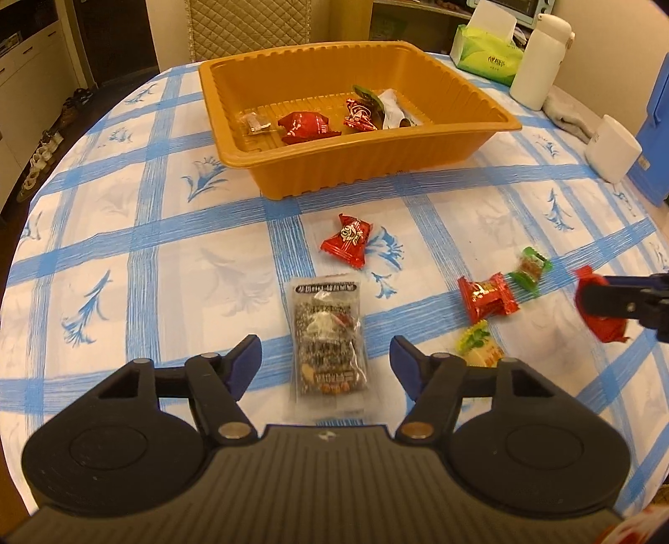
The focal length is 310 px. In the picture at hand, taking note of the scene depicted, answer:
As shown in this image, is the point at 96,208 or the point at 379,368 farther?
the point at 96,208

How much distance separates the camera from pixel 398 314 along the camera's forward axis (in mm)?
200

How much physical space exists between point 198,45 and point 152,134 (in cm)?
81.4

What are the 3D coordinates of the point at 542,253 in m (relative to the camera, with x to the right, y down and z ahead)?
(0.198, -0.011, 0.238)

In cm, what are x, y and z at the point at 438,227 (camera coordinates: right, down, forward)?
(9.1, -3.1, 24.2)

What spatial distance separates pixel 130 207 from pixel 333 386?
0.754 feet

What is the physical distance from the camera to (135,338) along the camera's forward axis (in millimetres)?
178

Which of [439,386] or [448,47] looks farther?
[448,47]

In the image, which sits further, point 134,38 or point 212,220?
point 134,38

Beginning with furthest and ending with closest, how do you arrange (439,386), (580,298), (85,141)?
(85,141)
(580,298)
(439,386)

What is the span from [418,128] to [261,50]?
0.712 ft

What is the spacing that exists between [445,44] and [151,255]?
155.5 centimetres

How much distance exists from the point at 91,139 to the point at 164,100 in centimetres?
11.5

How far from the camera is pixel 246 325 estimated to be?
19.1 centimetres

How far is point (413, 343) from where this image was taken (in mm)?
190

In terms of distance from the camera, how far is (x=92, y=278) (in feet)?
0.65

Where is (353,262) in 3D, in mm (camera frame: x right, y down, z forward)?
(18, -2, 213)

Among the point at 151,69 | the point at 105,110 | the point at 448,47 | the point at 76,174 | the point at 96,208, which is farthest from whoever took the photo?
the point at 151,69

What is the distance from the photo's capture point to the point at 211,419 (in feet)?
0.21

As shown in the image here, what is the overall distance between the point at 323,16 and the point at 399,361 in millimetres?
1381

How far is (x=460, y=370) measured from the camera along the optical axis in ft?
0.28

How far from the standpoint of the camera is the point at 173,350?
177mm

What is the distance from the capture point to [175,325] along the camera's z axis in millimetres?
186
